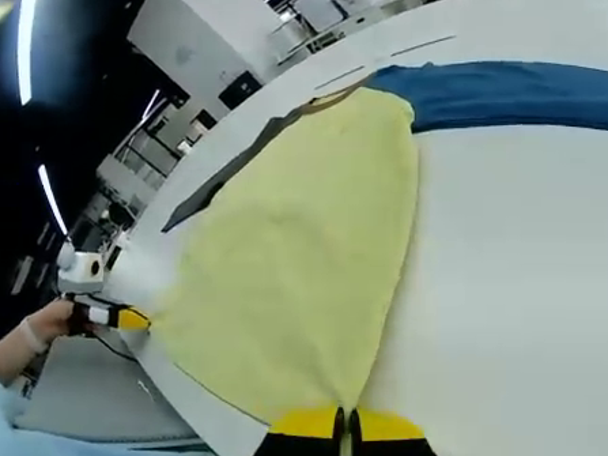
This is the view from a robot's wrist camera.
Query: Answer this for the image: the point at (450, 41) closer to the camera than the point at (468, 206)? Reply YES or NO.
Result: NO
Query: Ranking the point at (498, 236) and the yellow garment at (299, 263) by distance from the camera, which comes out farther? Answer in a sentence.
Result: The yellow garment at (299, 263) lies farther out.
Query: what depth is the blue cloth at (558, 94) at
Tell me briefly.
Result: 134mm, roughly.
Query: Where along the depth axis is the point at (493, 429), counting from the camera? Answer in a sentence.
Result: The depth is 66mm.
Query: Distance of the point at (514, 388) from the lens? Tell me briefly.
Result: Depth: 71mm.
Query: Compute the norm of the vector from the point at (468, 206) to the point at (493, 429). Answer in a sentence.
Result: They're about 113mm apart.
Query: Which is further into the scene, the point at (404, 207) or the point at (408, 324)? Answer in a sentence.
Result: The point at (404, 207) is further away.
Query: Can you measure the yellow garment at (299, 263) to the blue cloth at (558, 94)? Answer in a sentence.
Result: They're about 237mm apart.
